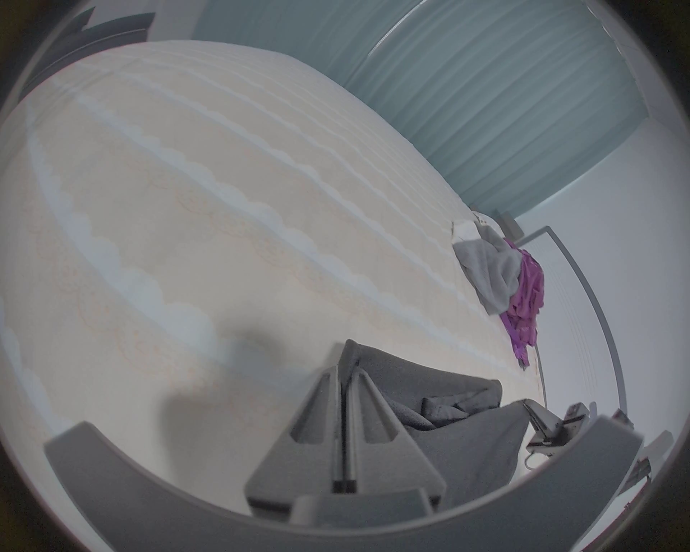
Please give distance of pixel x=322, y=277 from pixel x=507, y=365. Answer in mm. 439
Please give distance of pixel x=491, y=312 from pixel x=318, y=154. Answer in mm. 399
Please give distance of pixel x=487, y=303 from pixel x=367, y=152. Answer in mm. 354
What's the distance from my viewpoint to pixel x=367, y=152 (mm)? 289
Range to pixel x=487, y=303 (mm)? 299
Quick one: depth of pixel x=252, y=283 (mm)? 89
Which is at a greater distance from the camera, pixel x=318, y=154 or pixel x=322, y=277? pixel x=318, y=154
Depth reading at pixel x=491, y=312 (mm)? 305
